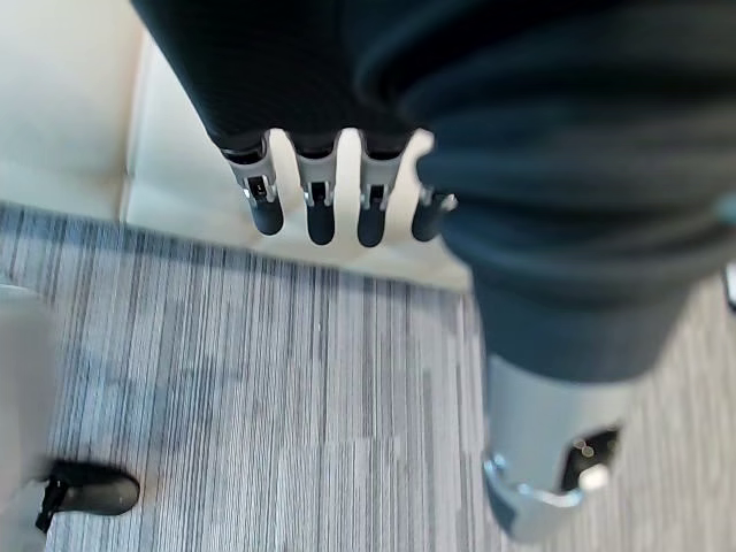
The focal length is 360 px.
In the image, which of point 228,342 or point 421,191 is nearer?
point 421,191

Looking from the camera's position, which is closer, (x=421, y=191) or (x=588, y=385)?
(x=588, y=385)

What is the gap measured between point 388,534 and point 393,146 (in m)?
0.90

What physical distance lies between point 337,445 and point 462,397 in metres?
0.43

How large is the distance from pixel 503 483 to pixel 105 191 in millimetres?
445

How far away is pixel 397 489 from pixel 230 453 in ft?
1.32

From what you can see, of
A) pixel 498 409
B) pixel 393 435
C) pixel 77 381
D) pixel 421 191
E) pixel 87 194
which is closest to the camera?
pixel 498 409

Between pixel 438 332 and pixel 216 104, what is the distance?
93.5cm

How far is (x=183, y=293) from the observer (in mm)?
607

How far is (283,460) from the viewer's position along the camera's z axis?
0.68m

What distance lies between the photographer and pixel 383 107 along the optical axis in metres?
0.07

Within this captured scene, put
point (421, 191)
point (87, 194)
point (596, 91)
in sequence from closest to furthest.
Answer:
point (596, 91), point (421, 191), point (87, 194)

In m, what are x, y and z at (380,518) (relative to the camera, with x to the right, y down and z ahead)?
(0.011, 0.487, 0.795)

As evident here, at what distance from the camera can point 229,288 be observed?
25.58 inches

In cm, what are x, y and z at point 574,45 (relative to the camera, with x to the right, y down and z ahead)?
(2.3, -2.9, 4.2)

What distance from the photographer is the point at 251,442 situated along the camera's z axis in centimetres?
64.8

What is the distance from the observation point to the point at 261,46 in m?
0.06

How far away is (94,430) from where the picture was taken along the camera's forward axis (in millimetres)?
525

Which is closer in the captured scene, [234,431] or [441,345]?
[234,431]

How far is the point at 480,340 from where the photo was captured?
1.10 meters

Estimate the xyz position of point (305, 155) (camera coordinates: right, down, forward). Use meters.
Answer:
(-0.026, -0.053, 0.135)

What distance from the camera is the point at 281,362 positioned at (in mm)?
693

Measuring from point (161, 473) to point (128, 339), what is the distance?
216 millimetres
